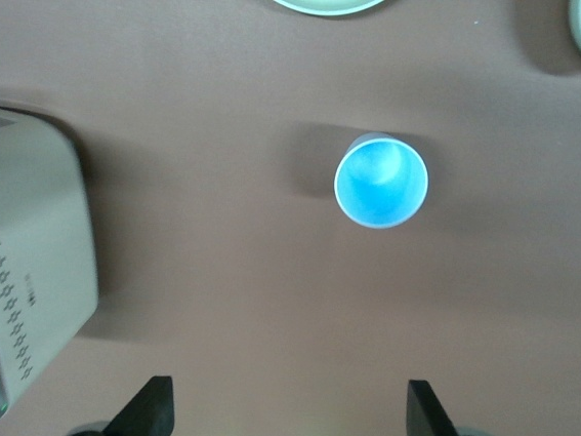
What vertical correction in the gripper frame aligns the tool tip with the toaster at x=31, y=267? 3.2cm up
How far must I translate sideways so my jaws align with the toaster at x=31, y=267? 23.7cm left
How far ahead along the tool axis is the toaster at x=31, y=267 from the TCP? 18.1cm
